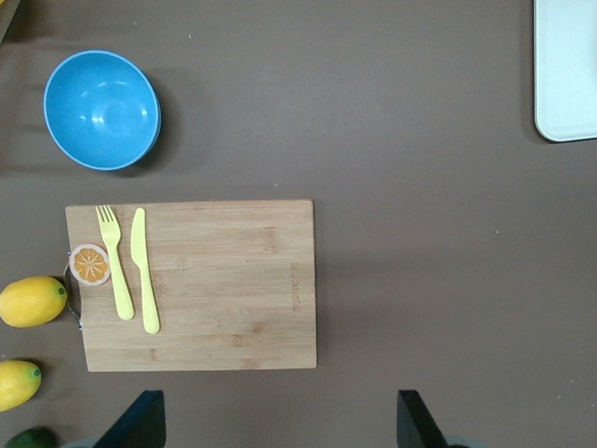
I want to know the distance between the gripper fingertips and the cutting board at (232, 262).
1: 2.0 in
2: 3.9 in
3: 7.7 in
4: 15.0 in
4

How much lateral travel brings the tool tip in line with the yellow knife?
1: left: 8.4 in
2: right: 8.4 in
1

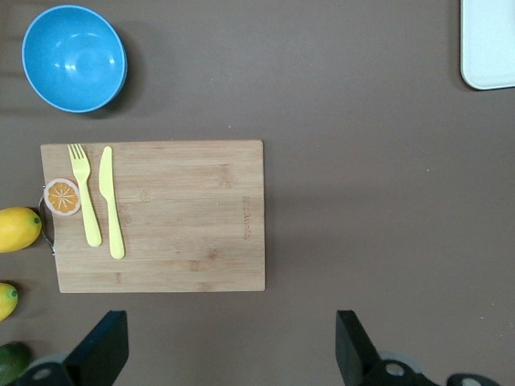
I want to know the distance between the gripper fingertips and the yellow knife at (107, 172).
1: 1.9 in
2: 4.0 in
3: 16.6 in
4: 8.1 in
3

How much lateral travel brings the tool tip in line with the cutting board at (190, 196)?
1: right: 3.4 in
2: left: 3.4 in
2

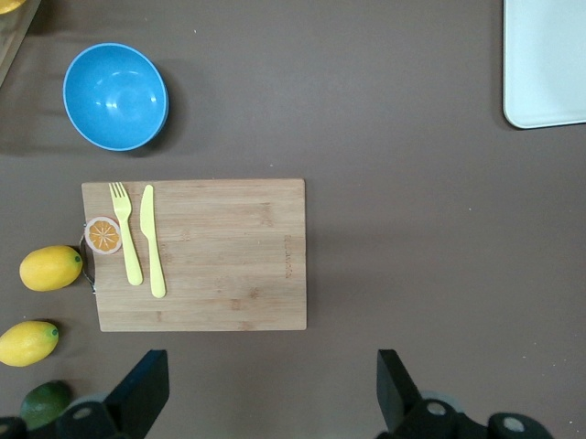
I want to know the distance between the gripper fingertips and the cutting board at (231, 238).
1: 4.5 in
2: 15.0 in
3: 8.2 in
2

How much lateral travel brings the tool tip in line with the yellow knife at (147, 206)?
1: right: 8.2 in
2: left: 8.2 in
2

